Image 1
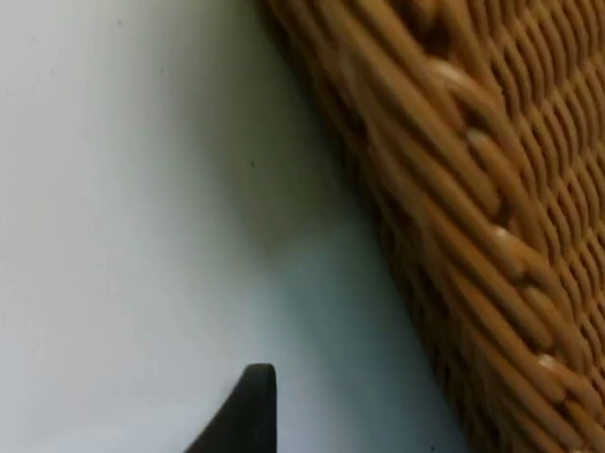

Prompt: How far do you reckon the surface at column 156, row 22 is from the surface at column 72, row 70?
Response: Just about 2.1 cm.

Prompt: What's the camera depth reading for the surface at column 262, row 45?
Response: Close to 14.0 cm.

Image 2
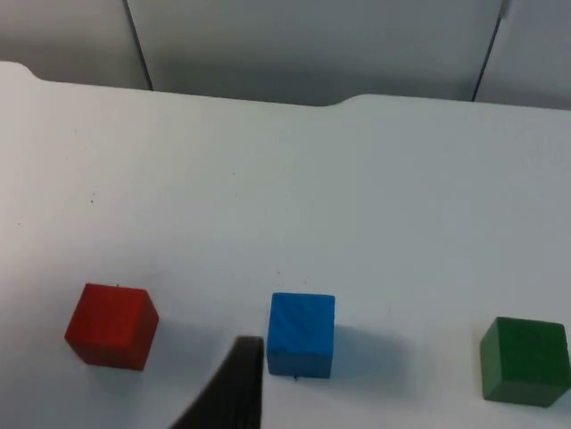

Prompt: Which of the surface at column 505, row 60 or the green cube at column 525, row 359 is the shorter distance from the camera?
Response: The green cube at column 525, row 359 is nearer the lens.

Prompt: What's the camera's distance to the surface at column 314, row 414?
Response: 42.3 cm or so.

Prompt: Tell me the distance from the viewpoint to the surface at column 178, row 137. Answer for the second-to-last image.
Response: 13.4 cm, roughly.

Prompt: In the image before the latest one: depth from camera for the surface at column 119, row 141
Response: I'd estimate 12.7 cm.

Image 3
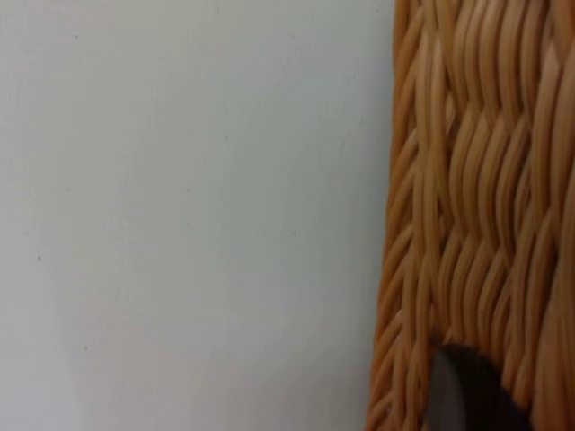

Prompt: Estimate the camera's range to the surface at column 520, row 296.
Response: That's 9.5 cm.

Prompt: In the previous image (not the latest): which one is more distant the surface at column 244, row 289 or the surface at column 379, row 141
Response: The surface at column 379, row 141, it's more distant.

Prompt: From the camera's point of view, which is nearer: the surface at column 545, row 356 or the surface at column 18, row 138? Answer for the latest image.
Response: The surface at column 545, row 356, I think.

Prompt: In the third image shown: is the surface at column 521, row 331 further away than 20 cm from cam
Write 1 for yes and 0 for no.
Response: 0

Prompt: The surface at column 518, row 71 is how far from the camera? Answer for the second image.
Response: Looks like 63.2 cm.

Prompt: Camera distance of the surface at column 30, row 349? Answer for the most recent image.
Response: I'd say 17.8 cm.

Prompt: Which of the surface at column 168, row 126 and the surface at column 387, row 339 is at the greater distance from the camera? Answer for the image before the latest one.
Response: That would be the surface at column 168, row 126.

